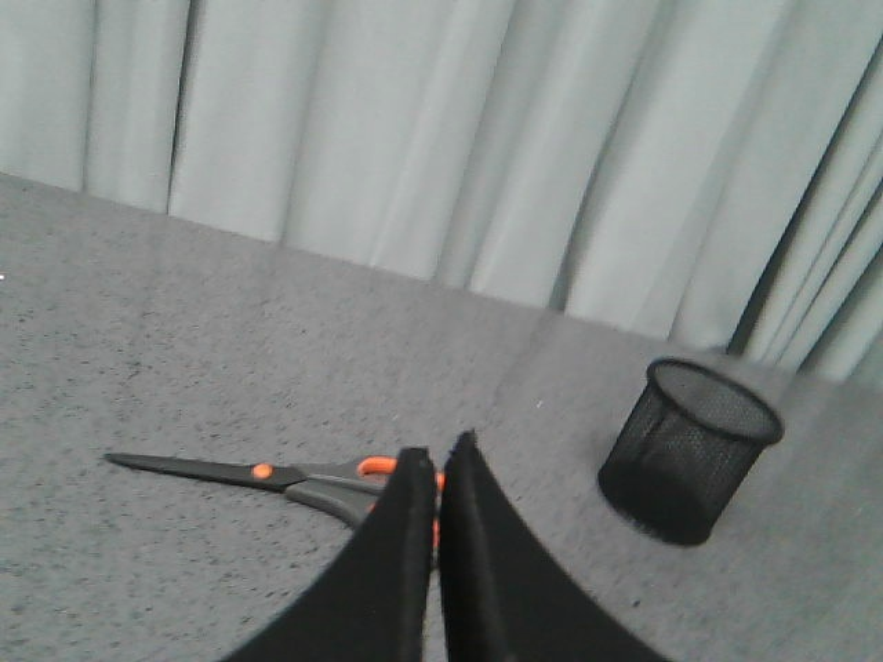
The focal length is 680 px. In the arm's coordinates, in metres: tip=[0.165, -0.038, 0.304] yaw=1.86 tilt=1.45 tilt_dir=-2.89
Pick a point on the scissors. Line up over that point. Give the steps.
Scissors: at (345, 490)
Spot straight below the gripper: below the picture
Gap right in the picture: about 0.012 m
Gap up in the picture: about 0.204 m
Picture right, in the arm's axes = (cos(yaw), sin(yaw)) = (cos(1.86), sin(1.86)) = (-0.285, 0.958)
Picture up, in the arm's axes = (-sin(yaw), cos(yaw)) = (-0.958, -0.285)
Move = gap right * picture right + gap up * picture up = 0.012 * (-0.285, 0.958) + 0.204 * (-0.958, -0.285) = (-0.199, -0.047) m
New position = tip + move = (0.165, -0.038) + (-0.199, -0.047) = (-0.034, -0.085) m
Length of the move = sqrt((-0.199)^2 + (-0.047)^2) = 0.204 m
Lined up before the move (within 0.02 m)? 0.204 >= 0.02, so no
